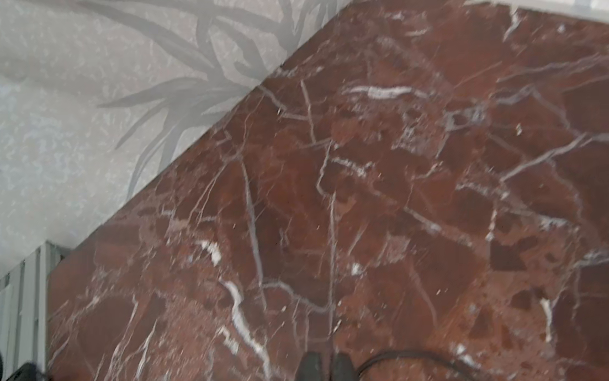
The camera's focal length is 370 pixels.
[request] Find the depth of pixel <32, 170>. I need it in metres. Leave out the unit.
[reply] 0.599
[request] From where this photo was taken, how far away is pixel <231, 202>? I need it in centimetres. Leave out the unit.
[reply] 49.4
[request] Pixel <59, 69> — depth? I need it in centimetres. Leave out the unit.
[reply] 55.0
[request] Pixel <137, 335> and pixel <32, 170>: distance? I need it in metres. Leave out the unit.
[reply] 0.334
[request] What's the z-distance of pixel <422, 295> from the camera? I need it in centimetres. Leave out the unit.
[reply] 31.6
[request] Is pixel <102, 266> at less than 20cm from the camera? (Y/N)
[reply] N.
